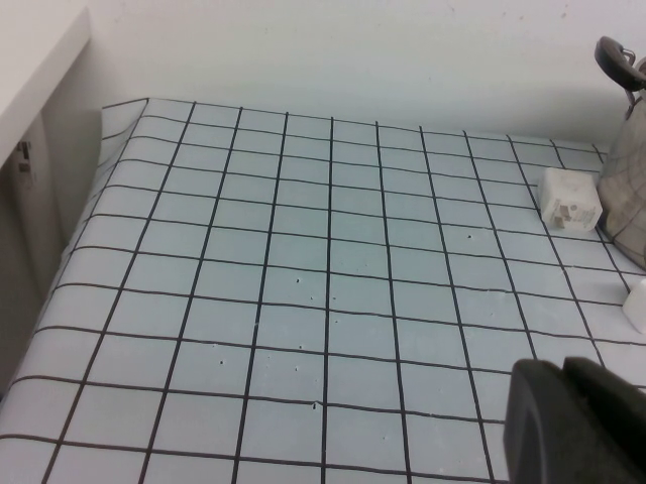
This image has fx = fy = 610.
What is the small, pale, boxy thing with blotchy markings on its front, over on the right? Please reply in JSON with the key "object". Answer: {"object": "a small whitish cube-shaped block"}
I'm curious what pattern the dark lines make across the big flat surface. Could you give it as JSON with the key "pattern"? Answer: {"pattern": "grid"}
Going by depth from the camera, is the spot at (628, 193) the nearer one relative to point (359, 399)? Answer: Nope.
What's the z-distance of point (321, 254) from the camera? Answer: 19.7in.
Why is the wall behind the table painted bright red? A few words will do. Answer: It isn't red; it's whitish.
